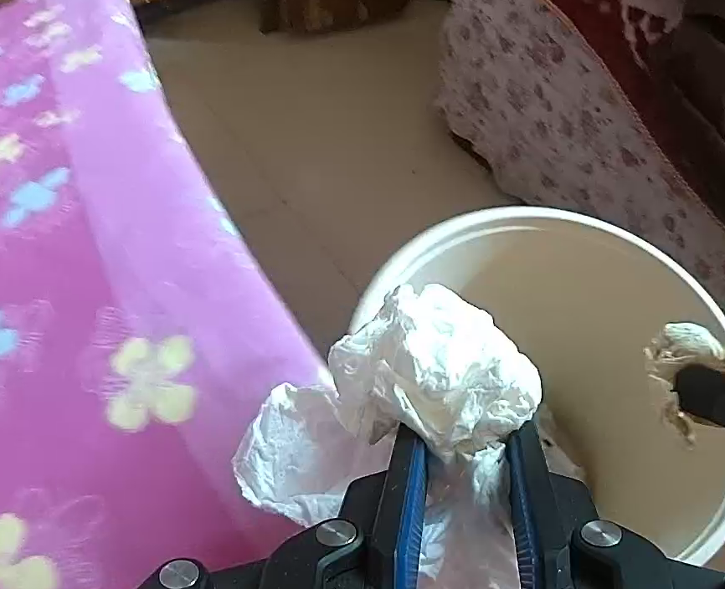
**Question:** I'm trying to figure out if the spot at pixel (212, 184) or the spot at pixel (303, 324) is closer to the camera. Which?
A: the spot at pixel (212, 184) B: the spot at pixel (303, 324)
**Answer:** B

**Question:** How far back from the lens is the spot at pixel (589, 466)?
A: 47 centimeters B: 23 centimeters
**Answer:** A

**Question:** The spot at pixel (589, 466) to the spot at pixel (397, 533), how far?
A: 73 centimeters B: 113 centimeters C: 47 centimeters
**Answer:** C

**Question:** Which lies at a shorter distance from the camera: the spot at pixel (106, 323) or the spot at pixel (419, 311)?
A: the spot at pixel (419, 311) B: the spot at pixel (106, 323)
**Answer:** A

